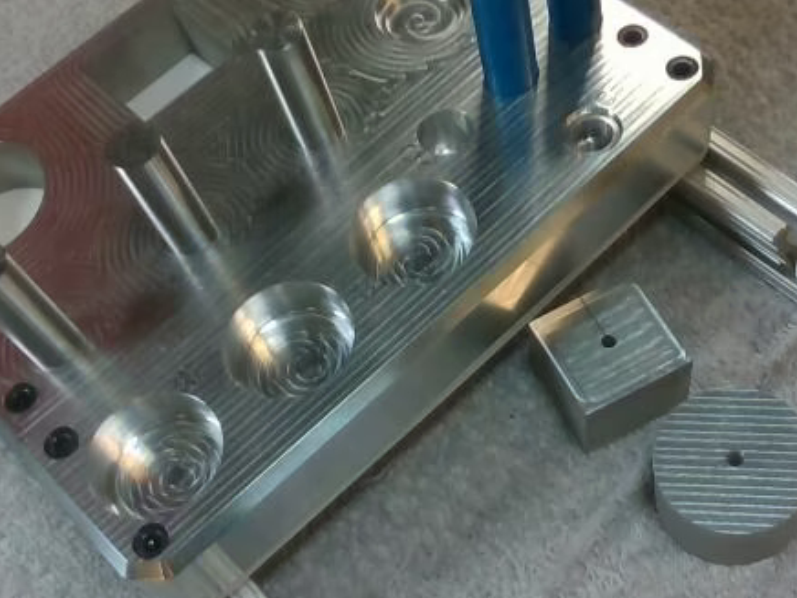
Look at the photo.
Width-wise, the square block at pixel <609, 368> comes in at 4.4 cm.
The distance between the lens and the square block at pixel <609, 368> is 35.5 cm.
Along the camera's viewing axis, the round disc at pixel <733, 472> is 33.6 cm out.
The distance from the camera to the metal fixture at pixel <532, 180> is 35.4 cm.
